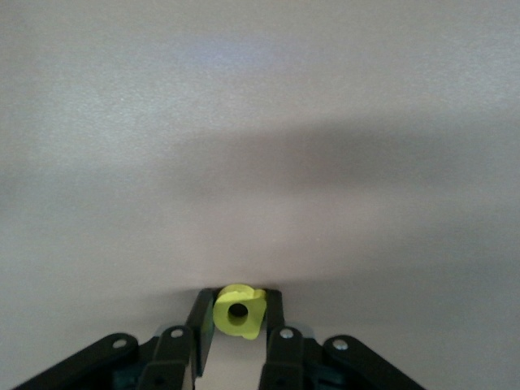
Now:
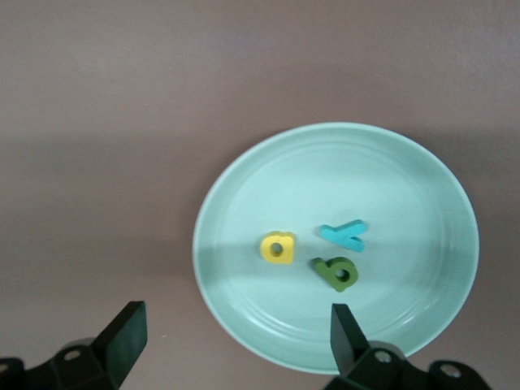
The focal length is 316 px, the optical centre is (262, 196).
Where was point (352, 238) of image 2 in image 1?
out of view
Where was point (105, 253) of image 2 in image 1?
out of view
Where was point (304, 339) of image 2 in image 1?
out of view
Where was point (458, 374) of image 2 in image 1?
on the gripper
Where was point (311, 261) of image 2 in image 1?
out of view
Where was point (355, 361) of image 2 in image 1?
on the gripper
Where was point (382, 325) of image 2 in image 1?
out of view
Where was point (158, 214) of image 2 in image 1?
out of view
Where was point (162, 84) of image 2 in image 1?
out of view
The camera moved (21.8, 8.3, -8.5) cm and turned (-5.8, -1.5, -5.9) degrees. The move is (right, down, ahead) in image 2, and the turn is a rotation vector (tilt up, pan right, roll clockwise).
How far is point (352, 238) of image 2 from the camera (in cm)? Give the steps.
Match in image 1: out of view, so can't triangulate
Depth by eye ≈ 23.5 cm
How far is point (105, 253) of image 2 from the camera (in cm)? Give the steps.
Match in image 1: out of view, so can't triangulate
Depth by eye ≈ 27.0 cm
